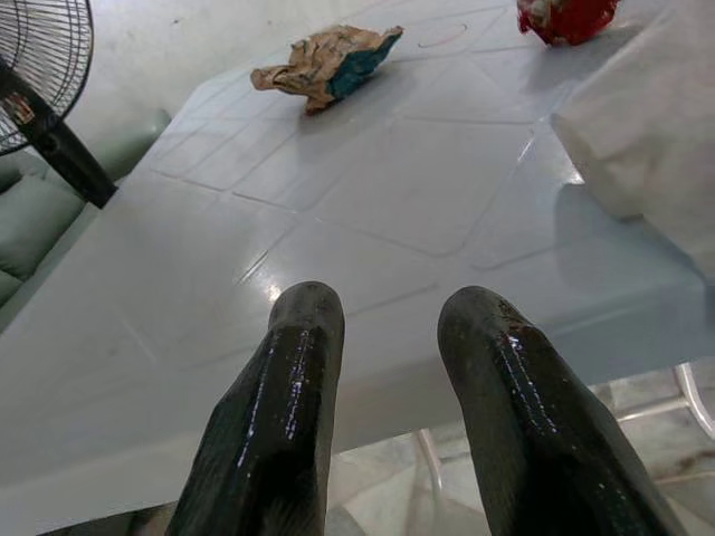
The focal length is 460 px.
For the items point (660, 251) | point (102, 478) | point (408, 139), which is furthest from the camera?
point (408, 139)

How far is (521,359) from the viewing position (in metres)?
0.070

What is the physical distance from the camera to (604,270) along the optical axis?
0.155 metres

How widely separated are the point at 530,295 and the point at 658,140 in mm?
71

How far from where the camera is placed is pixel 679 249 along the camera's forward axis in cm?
14.9

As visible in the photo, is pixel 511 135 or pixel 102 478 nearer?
pixel 102 478

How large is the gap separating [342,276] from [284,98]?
366 mm

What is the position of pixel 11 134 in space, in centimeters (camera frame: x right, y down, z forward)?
(-55.7, -21.0, 71.6)

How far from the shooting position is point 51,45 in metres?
0.657

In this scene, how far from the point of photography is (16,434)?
0.219 metres

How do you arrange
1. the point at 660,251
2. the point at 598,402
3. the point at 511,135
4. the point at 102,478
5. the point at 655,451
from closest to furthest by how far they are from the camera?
the point at 598,402 → the point at 660,251 → the point at 102,478 → the point at 511,135 → the point at 655,451

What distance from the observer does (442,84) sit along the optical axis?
35.4 cm

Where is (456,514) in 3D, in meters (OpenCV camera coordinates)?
(0.172, 0.452, 0.821)

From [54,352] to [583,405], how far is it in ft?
0.983

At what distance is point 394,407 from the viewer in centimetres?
16.5

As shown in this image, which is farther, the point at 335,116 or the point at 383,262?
the point at 335,116

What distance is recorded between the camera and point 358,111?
1.262ft

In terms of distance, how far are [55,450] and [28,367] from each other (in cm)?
9.4

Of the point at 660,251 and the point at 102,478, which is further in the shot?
the point at 102,478

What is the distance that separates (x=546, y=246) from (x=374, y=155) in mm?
156

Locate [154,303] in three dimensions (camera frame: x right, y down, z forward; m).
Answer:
(-0.122, 0.021, 0.265)

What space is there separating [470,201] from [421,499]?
803mm

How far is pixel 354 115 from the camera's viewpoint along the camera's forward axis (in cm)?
37.8
